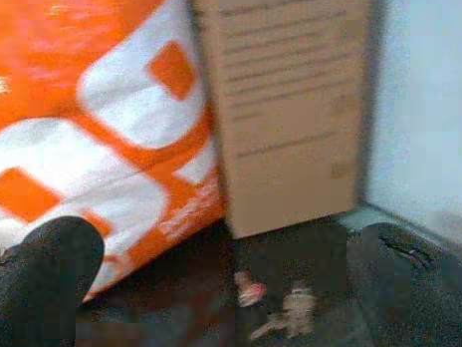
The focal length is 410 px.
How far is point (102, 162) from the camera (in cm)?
41.1
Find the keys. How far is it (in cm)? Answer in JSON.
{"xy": [282, 315], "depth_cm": 41.2}
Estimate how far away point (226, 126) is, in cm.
44.6
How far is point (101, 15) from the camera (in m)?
0.36
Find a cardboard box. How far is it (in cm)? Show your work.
Pixel: (288, 93)
Edges: (213, 105), (364, 105)
Size in the image = 364 - 213 = 151 px
Actual size ≈ 17.5 cm
Distance = focal length * actual size / size in the image = 410 * 17.5 / 151 = 47.5 cm
